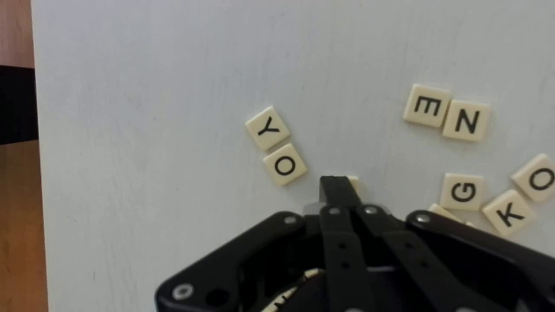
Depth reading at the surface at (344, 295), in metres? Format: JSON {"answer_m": 0.075}
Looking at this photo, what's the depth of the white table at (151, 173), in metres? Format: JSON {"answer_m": 0.191}
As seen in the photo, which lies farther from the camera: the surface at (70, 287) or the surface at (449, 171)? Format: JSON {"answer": "surface at (70, 287)"}
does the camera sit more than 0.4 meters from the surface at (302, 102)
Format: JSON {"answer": false}
